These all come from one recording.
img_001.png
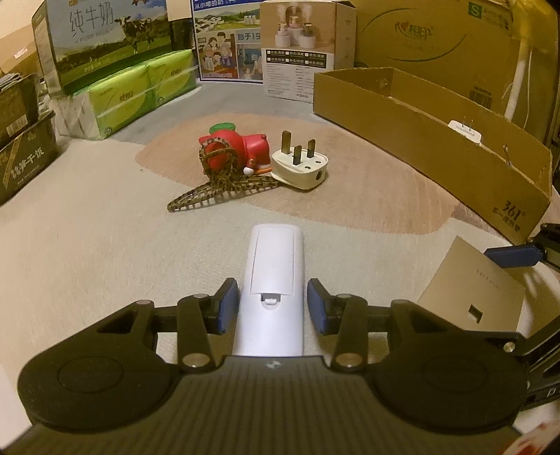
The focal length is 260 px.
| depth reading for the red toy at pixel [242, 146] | 24.3cm |
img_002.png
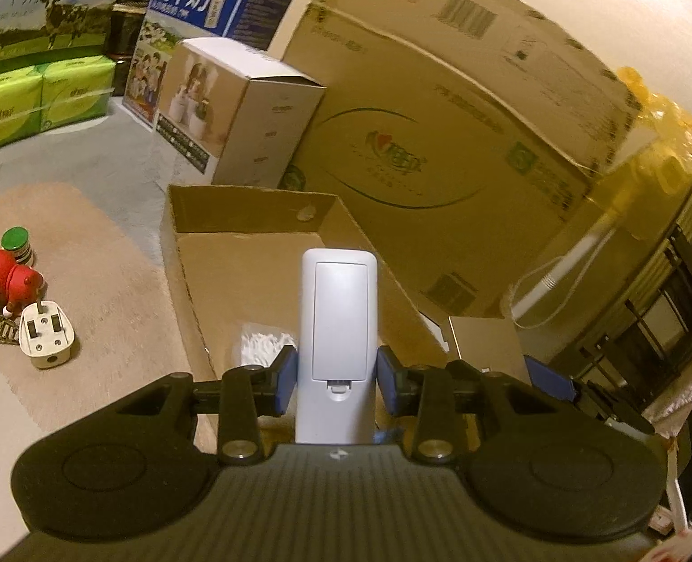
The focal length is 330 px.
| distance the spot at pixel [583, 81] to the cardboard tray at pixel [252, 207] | 39.8cm |
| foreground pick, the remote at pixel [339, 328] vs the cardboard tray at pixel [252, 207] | The remote |
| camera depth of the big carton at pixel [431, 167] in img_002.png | 34.9cm |
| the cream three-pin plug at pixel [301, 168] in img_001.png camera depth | 22.7cm |
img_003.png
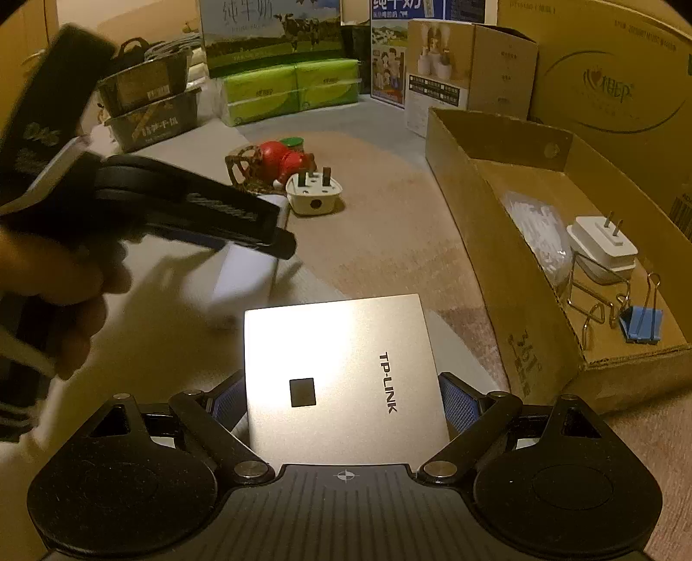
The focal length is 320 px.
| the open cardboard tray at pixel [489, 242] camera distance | 18.6cm |
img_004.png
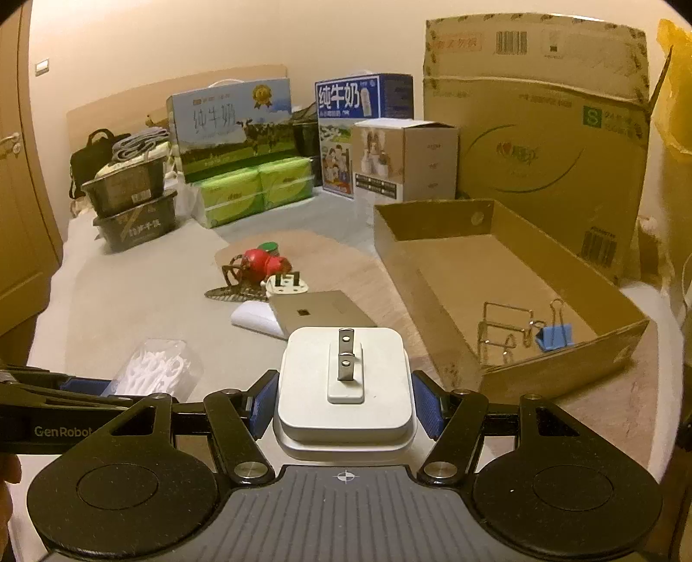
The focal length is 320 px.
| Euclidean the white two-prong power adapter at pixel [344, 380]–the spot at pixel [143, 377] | 14.8cm |
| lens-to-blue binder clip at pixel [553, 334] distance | 28.0cm |
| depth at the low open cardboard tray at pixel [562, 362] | 20.5cm |
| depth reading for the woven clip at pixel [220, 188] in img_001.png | 22.9cm |
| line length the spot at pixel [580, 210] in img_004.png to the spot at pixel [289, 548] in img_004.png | 51.0cm |
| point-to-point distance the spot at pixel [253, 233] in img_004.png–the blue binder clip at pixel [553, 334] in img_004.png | 50.4cm |
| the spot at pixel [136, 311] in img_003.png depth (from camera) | 20.5cm |
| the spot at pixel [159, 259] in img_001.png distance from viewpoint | 18.6cm |
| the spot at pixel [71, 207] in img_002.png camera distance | 27.0cm |
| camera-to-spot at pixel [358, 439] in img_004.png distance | 10.5cm |
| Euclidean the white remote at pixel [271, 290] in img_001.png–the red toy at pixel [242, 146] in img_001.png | 15.3cm |
